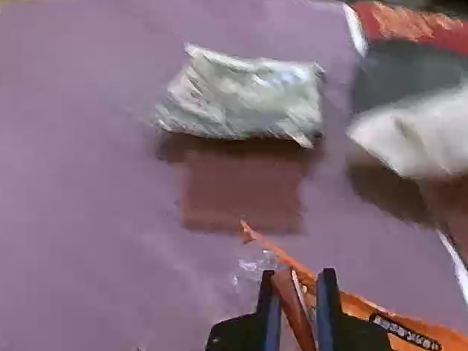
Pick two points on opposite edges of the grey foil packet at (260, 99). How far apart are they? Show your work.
True size ≈ 9.0 cm
Edges: (167, 86), (322, 109)
Size in the image = √((322 - 167)² + (109 - 86)²) = 157 px
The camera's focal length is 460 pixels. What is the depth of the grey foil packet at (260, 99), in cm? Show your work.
Depth = focal length × true size / size in the image = 460 × 9.0 / 157 = 26.4 cm
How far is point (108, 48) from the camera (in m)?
0.32
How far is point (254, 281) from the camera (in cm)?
18.8
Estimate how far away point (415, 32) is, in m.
0.40
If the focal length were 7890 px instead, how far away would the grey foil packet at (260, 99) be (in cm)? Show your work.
Depth = focal length × true size / size in the image = 7890 × 9.0 / 157 = 452.3 cm
